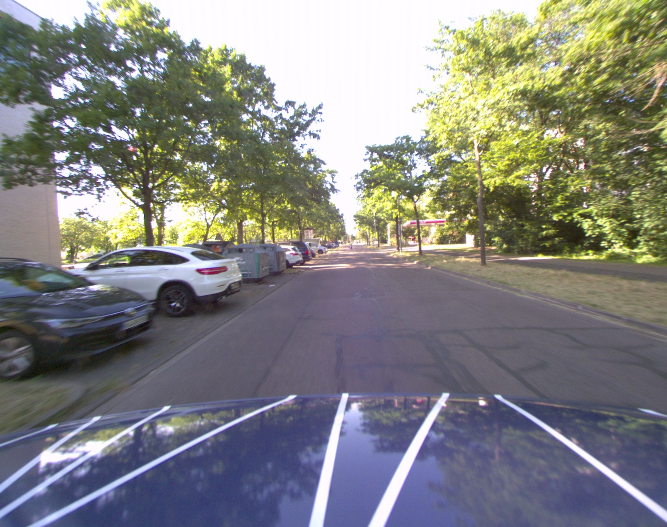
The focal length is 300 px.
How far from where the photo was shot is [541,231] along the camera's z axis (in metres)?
17.7

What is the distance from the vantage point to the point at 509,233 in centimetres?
2448

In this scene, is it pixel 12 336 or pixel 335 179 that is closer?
pixel 12 336

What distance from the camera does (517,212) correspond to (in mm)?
19795

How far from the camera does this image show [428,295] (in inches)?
318

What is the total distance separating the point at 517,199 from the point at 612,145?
7.32 meters

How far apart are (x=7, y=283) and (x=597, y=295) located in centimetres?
1156

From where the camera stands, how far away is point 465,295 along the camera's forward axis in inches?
317

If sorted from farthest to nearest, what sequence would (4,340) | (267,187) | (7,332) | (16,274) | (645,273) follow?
(267,187) → (645,273) → (16,274) → (4,340) → (7,332)

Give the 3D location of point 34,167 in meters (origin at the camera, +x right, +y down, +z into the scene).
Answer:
(-10.98, -3.58, 11.28)

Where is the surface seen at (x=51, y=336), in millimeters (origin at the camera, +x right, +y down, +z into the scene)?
(-3482, 888, 3915)

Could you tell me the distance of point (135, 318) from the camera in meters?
4.84

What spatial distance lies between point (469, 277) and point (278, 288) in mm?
7623

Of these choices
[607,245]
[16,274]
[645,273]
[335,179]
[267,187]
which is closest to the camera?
[16,274]

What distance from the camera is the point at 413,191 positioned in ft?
77.3

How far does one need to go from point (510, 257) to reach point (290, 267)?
13565mm

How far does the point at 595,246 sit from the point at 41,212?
33460mm

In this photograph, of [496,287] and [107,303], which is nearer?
[107,303]

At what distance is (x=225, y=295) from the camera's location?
739 cm

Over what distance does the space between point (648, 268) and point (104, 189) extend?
2452cm

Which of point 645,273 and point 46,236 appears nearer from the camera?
point 645,273

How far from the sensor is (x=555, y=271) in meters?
10.1

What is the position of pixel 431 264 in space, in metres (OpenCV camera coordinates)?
(5.83, 0.04, 17.19)
